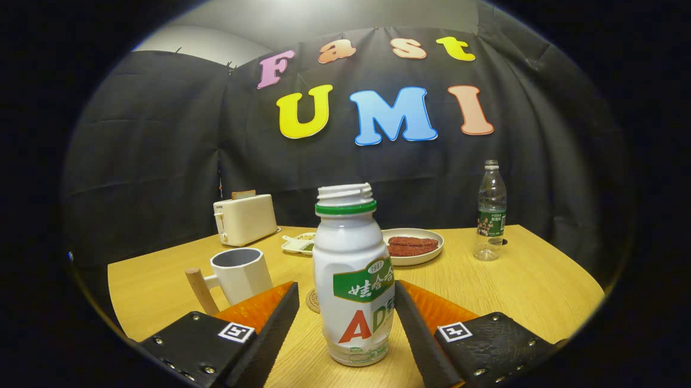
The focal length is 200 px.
distance from camera to the bottle at (353, 278) (inches)? Just the number. 3.8
whats closer to the camera the spot at pixel (317, 259) or the spot at pixel (504, 201) spot at pixel (317, 259)
Could you tell me how far apart the spot at pixel (382, 65) and the bottle at (353, 278) really are (inches)? Just the number. 37.1
The spot at pixel (462, 93) and the spot at pixel (292, 265): which of them is farther from the lens? spot at pixel (462, 93)
So how far away from us is the spot at pixel (382, 65) in this picture (inches)? Just the number. 27.0
What's the distance to the spot at pixel (409, 152) from the camera position (inches)? Just the number. 27.3
Tell me the distance from the viewpoint to the spot at pixel (232, 265). I need it in inches. Just the number. 9.1
need distance the spot at pixel (232, 265) to the spot at pixel (409, 152)
I need it in inches. Just the number. 26.7
